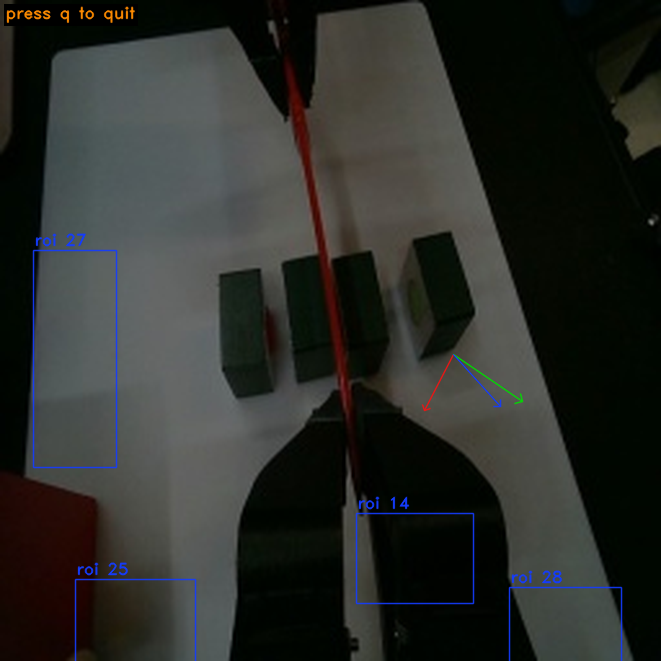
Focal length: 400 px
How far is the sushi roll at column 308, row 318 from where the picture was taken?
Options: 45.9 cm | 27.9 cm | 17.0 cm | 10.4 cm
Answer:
17.0 cm
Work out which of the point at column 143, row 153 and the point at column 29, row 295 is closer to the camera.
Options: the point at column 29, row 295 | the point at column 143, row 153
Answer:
the point at column 29, row 295
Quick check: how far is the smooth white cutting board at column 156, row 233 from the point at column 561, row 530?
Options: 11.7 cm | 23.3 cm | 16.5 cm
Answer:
23.3 cm
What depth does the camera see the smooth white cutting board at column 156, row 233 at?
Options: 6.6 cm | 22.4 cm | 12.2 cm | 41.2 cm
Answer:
22.4 cm
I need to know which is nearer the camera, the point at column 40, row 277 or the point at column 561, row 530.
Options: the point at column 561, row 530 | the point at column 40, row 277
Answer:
the point at column 561, row 530
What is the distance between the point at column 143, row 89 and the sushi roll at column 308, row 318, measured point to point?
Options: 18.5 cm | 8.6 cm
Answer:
18.5 cm
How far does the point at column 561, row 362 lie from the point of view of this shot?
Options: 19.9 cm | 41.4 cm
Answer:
19.9 cm
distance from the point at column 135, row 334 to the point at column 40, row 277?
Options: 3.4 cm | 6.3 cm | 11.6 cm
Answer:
6.3 cm
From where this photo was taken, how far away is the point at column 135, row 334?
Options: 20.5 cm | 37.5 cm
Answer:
20.5 cm
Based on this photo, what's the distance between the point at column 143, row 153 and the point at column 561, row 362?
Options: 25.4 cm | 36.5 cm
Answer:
25.4 cm
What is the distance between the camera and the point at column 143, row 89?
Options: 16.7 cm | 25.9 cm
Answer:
25.9 cm
